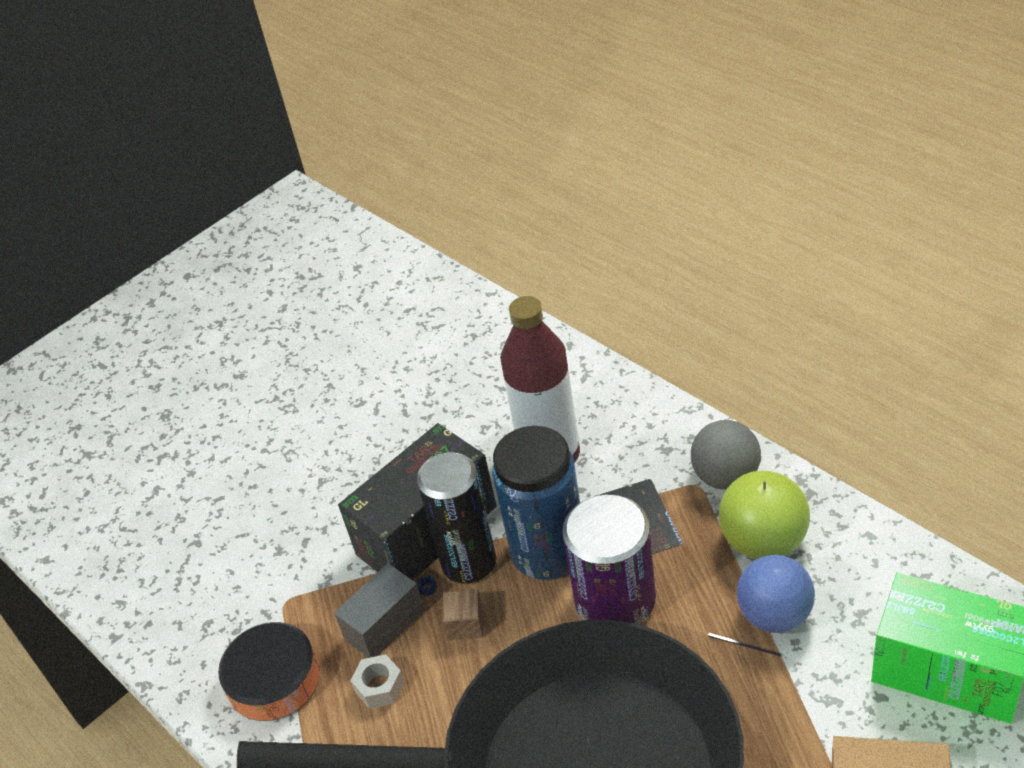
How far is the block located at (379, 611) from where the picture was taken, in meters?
1.20 m
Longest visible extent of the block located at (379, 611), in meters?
0.08 m
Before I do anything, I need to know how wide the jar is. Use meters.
0.07 m
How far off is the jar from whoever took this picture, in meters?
1.16 m
